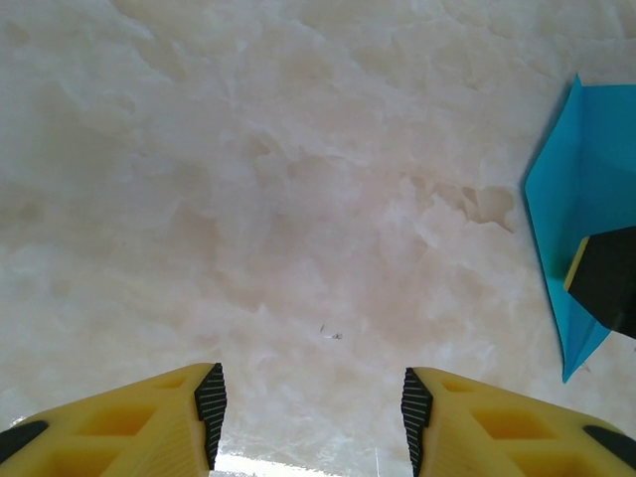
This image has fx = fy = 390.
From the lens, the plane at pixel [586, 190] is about 0.266 m away.
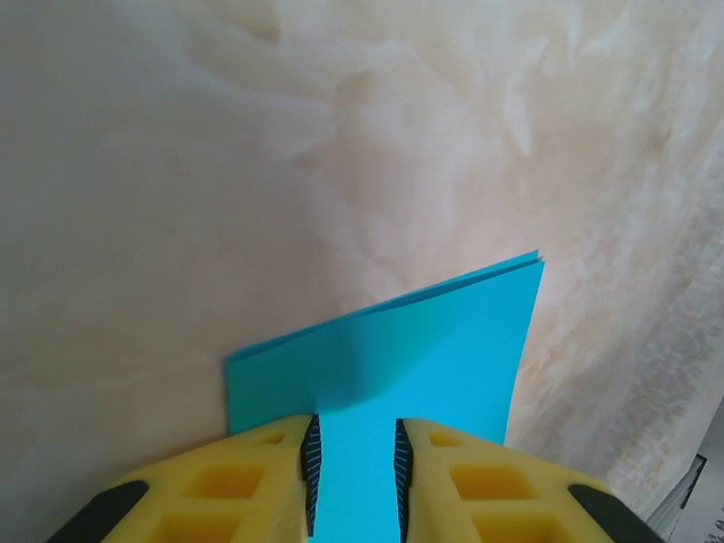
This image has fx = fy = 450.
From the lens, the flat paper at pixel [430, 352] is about 0.109 m away.
